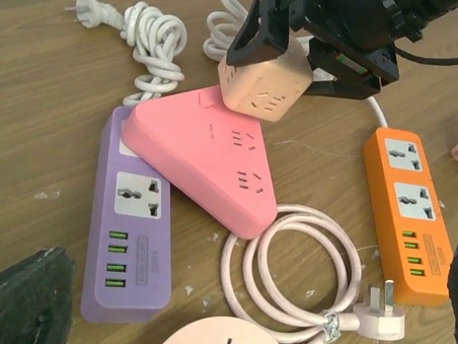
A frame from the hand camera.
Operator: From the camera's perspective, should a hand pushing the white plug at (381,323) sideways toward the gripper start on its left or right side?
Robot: right
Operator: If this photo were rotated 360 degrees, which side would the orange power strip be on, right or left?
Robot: right
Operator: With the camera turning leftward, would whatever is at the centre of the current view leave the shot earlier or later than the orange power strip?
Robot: later
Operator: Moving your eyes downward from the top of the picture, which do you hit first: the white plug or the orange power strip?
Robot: the orange power strip
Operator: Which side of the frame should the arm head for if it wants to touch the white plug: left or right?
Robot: right
